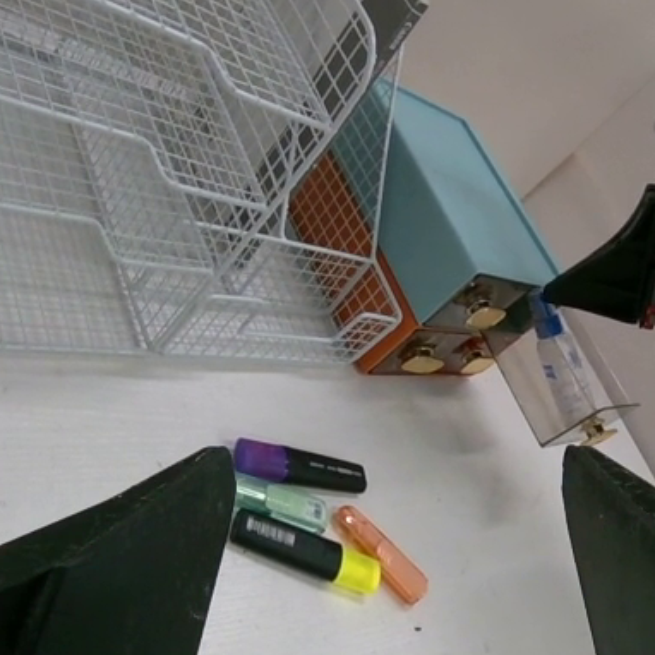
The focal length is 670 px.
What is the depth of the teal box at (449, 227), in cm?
56.3
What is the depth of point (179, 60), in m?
0.625
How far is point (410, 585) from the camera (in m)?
0.473
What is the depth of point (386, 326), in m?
0.552
